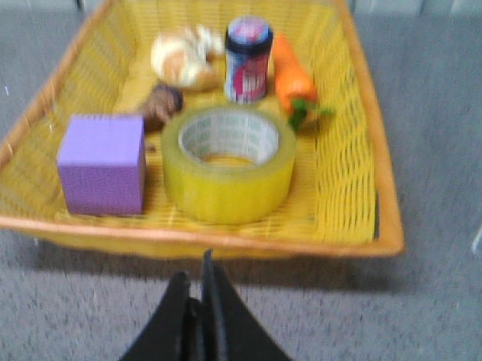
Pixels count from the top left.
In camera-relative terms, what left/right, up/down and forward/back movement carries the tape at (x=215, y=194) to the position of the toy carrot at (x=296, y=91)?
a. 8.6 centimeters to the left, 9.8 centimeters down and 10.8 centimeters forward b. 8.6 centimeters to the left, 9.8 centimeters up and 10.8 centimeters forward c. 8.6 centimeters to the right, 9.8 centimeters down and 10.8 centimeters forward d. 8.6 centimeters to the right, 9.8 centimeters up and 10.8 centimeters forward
d
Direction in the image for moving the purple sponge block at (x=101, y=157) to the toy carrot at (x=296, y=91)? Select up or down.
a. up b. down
a
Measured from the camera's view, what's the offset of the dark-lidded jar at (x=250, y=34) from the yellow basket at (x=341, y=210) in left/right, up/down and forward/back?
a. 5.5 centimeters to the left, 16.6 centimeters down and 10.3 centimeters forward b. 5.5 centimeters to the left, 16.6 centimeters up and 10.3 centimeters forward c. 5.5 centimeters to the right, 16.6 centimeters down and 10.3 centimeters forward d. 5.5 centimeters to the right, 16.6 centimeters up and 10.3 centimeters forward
b
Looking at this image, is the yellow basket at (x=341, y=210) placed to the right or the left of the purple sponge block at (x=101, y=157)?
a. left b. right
b
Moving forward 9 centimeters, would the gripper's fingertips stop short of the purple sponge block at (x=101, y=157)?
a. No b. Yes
b
